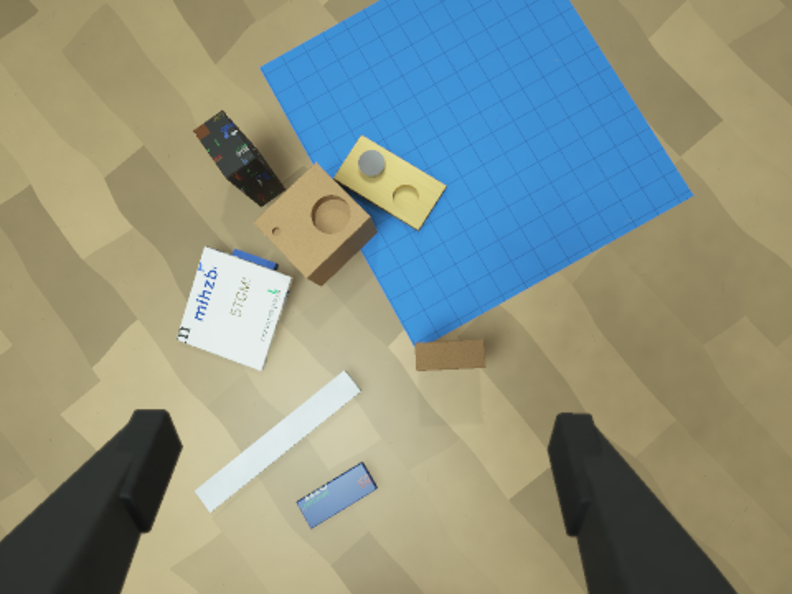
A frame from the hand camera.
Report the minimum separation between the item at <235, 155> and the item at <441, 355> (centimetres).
18.8
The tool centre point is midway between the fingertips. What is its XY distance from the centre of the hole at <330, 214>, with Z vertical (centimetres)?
14.3
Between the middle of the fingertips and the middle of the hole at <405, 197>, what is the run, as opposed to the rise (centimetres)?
15.5
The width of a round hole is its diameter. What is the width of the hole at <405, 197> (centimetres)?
2.4
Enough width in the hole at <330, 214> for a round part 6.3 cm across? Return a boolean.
false
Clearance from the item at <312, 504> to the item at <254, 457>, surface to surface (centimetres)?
4.0
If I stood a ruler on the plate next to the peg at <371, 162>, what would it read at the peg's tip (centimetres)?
0.8
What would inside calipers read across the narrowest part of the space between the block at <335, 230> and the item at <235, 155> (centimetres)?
2.5
